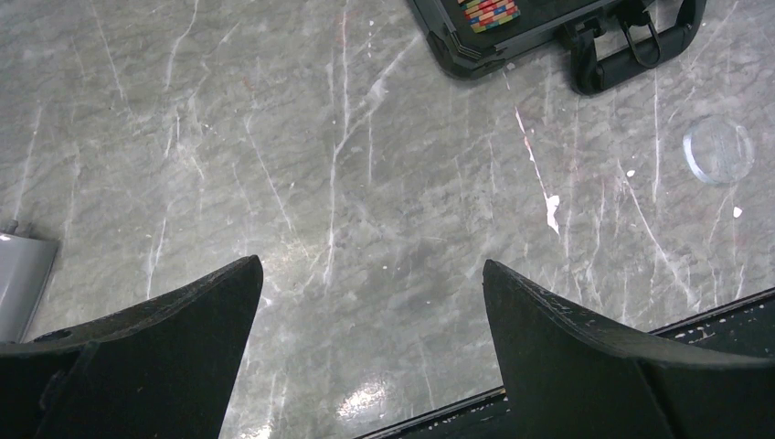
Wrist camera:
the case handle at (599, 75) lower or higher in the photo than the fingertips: higher
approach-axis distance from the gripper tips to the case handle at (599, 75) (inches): 9
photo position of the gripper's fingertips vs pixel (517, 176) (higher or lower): lower
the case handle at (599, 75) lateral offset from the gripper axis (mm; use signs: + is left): -184
